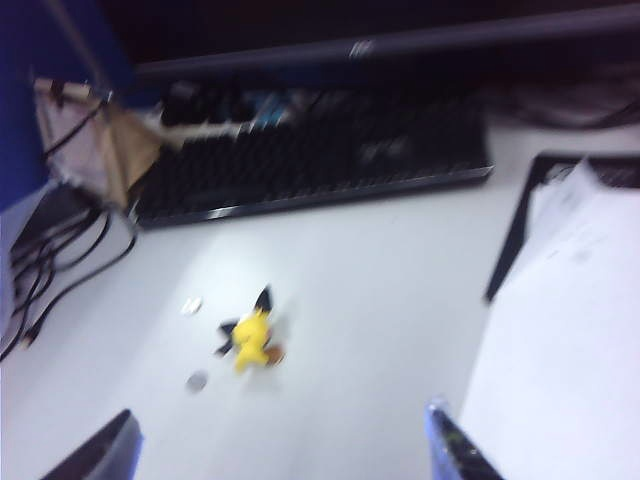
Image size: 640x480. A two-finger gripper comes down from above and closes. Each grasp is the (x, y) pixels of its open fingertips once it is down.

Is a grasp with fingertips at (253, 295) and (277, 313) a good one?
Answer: No

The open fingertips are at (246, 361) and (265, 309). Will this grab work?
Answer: No

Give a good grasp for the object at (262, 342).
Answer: [[231, 353], [280, 317]]

